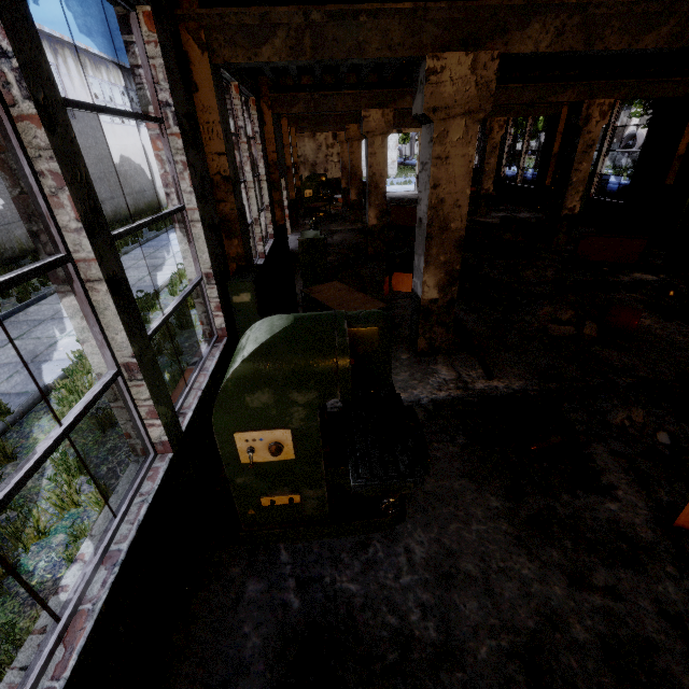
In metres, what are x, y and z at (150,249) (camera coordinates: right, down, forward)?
(-7.75, -3.80, 13.73)

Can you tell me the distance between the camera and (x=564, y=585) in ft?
8.93

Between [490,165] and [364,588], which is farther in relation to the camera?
[490,165]

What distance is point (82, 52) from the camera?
56.7 ft

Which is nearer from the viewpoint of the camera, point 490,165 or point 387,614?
point 387,614

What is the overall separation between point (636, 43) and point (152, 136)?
546 centimetres

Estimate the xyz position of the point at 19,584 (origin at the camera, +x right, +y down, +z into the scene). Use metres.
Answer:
(-2.82, 2.08, 2.99)

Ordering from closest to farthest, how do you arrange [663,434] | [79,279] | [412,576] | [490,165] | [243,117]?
1. [79,279]
2. [412,576]
3. [663,434]
4. [243,117]
5. [490,165]

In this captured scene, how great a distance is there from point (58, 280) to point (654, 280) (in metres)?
11.2

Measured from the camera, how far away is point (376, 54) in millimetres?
3844

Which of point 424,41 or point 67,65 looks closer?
point 424,41

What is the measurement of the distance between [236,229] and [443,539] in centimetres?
424

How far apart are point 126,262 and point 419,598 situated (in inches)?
532

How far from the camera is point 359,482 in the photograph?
233 cm

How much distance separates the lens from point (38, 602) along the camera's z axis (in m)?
2.86

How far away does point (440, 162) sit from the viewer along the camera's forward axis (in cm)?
430

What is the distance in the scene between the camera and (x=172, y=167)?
3.46m

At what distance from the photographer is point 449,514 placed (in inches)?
129

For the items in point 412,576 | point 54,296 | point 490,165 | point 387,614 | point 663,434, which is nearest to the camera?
point 387,614

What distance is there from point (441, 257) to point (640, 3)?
10.6 ft

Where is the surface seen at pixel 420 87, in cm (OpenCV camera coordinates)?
(90, -303, 407)

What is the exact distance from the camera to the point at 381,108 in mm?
9109

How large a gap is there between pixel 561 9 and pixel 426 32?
1.43 meters
